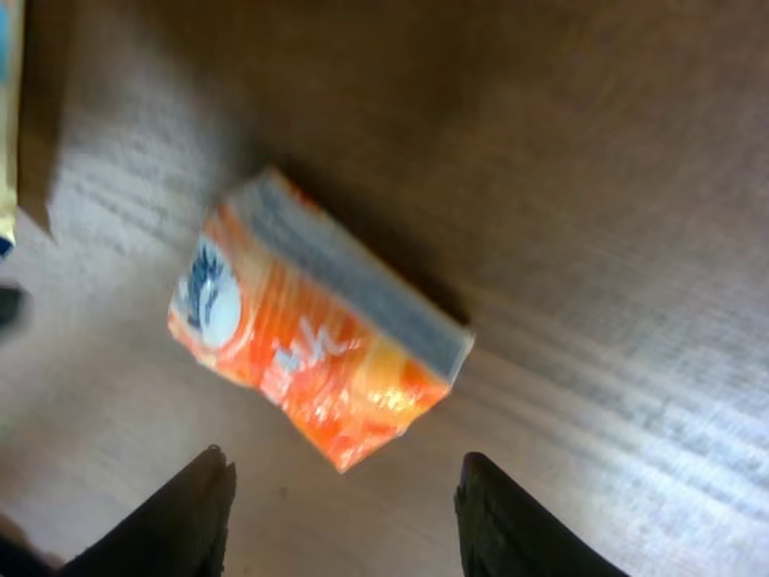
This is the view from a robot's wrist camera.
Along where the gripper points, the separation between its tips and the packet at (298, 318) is 4.1 cm.
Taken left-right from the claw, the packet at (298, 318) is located 1.1 cm to the left.
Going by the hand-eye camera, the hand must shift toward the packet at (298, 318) up.
